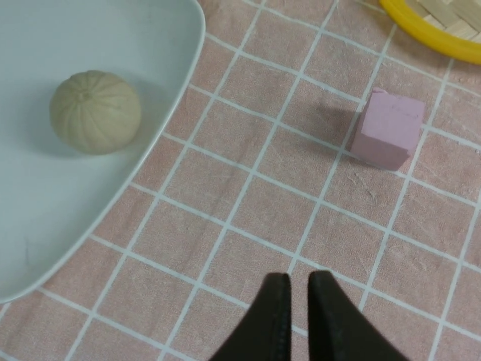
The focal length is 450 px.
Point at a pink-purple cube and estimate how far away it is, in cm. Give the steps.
Pixel: (389, 128)
Edge pixels: (376, 166), (400, 96)
Size in pixels = sqrt((400 - 376)^2 + (166 - 96)^2) = 74 px
True size: about 4.8 cm
Depth = focal length * true size / size in pixels = 450 * 4.8 / 74 = 29.2 cm
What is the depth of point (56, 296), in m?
0.270
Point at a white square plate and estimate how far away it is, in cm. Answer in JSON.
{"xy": [9, 210], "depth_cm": 28.5}
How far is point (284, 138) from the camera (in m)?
0.309
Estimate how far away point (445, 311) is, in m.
0.278
